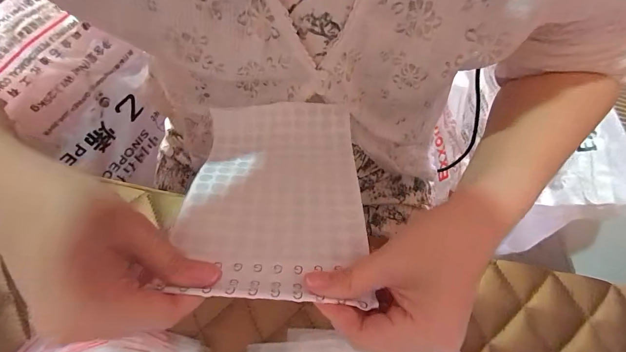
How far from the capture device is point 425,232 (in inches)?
6.99

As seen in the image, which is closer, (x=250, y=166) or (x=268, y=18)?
(x=268, y=18)

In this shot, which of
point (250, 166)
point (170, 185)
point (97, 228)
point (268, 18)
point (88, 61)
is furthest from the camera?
point (88, 61)

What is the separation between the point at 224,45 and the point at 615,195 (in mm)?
400

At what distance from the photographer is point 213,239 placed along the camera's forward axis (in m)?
0.204

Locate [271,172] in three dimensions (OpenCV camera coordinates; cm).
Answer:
(-3.3, -0.3, 25.7)

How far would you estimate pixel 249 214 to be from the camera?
223 millimetres

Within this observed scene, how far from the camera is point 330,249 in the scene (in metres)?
0.205

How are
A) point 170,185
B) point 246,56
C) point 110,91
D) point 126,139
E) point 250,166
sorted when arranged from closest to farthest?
point 246,56
point 250,166
point 170,185
point 110,91
point 126,139

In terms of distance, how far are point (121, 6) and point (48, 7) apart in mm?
382

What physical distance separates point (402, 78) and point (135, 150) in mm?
564

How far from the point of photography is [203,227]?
0.682 ft

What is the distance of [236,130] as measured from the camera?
0.294m

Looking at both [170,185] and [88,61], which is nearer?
[170,185]

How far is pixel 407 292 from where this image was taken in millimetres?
163

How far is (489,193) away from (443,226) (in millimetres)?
37

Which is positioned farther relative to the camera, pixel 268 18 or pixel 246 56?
pixel 246 56

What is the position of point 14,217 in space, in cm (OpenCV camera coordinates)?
(-14.0, 1.9, 15.0)

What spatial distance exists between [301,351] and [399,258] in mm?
131

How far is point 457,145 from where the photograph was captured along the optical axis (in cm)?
54.6

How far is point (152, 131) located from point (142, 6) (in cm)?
51.6

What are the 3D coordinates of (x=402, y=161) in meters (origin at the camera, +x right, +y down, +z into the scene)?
(0.111, -0.018, 0.398)

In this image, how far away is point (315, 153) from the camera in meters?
0.280
